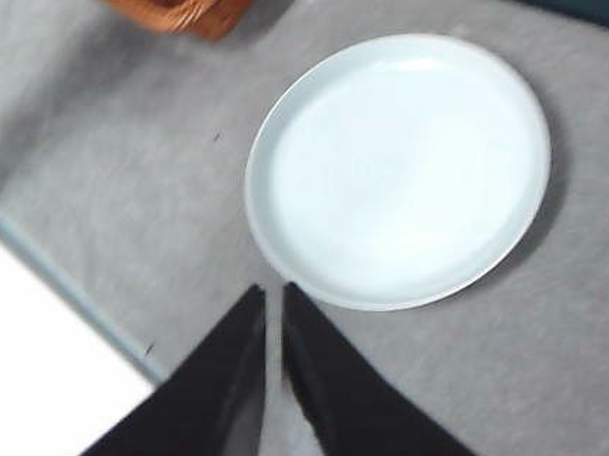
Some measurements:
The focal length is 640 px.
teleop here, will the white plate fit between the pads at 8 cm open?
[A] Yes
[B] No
B

